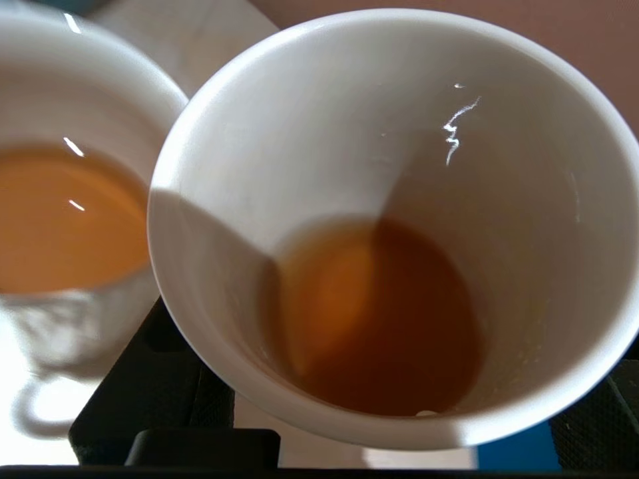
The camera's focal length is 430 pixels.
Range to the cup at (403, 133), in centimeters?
Roughly 9.9cm
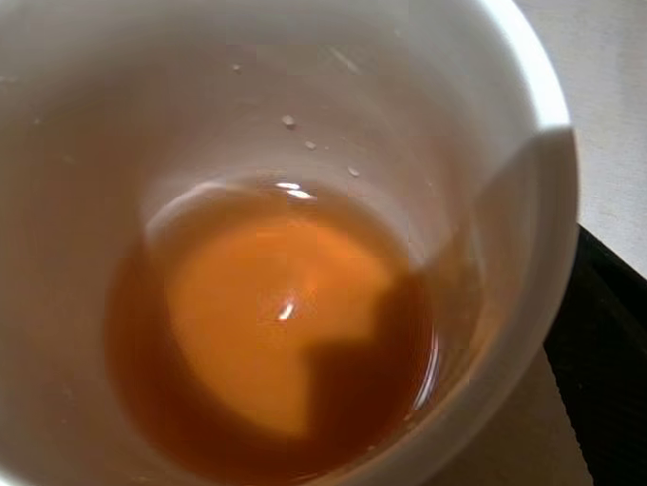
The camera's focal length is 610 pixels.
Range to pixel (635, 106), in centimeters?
Roughly 16.6cm
